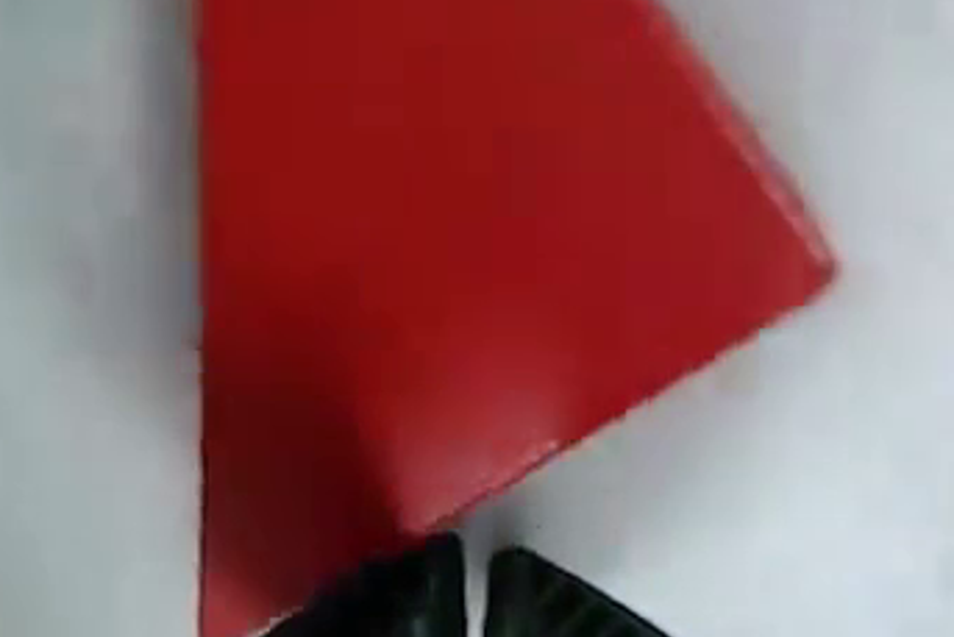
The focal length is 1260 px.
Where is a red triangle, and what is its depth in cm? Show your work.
Pixel: (496, 212)
Edges: (204, 187), (783, 181)
Span in pixels = sqrt((783 - 204)**2 + (187 - 181)**2) = 579 px
True span ~ 4.7 cm
Depth = focal length * true span / span in pixels = 1260 * 4.7 / 579 = 10.2 cm
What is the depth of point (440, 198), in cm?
10.1
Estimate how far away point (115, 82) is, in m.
0.102
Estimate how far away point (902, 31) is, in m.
0.097
